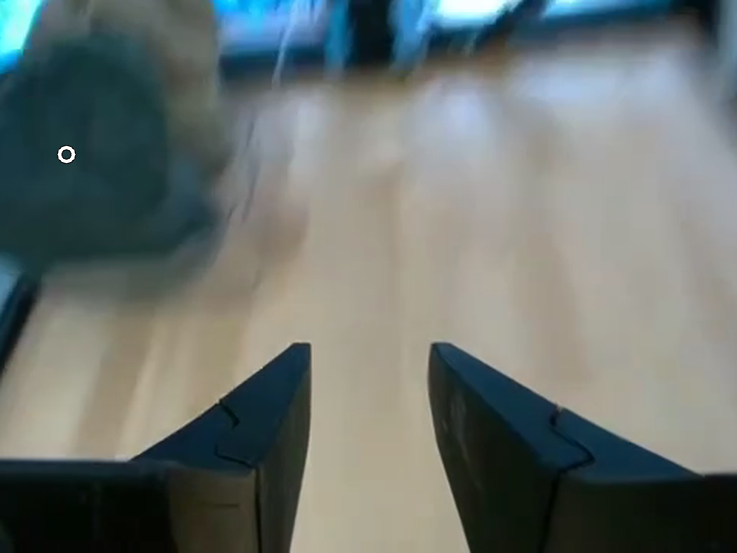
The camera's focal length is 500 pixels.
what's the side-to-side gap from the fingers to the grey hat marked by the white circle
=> Left 21.4 centimetres.
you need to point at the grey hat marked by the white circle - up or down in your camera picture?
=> Up.
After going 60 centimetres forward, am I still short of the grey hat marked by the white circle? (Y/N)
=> N.
